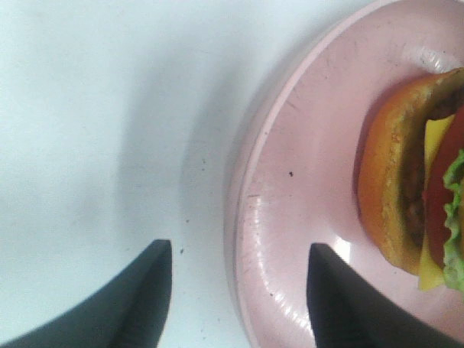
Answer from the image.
| side offset from the fingertips to the pink plate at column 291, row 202 (centimeters) | 2 to the right |
| forward distance from fingertips along the tool axis to the burger (centimeters) | 5 |
| the burger offset from gripper (L/R) (centimeters) | 8 to the right |
| fingertip plane to the pink plate (centimeters) | 6 |
